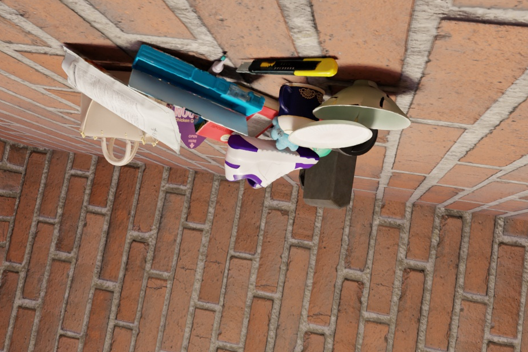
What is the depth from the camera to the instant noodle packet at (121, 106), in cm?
101.8
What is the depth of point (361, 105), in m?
0.892
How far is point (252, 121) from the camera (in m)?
1.128
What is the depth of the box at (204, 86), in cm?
98.2
